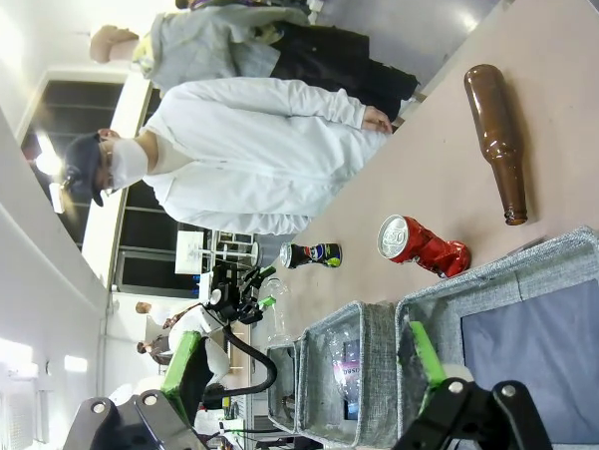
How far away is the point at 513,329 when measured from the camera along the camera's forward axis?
33.8cm

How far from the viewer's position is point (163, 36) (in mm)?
1122

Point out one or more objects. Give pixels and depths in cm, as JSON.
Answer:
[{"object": "red can", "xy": [422, 245], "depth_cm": 40.0}]

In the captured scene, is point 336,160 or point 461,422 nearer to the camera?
point 461,422

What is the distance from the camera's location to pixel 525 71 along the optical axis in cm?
34.8

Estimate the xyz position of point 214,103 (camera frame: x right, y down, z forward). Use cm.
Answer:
(-21.7, -31.5, 88.3)

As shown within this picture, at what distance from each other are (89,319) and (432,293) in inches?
196.60

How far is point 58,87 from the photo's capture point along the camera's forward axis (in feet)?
15.838

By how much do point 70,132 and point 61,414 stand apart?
4.439 metres

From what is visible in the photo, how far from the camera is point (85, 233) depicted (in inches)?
208.42

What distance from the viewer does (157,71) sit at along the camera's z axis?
1.231 metres

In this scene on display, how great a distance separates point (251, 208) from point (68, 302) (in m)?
3.610

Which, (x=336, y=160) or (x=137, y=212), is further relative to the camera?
(x=137, y=212)

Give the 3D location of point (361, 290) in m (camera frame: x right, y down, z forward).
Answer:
(0.122, 0.129, 0.699)

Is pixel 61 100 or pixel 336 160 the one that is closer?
pixel 336 160

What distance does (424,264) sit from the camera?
42.4cm

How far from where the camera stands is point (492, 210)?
1.314 feet

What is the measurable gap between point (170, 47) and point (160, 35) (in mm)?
62
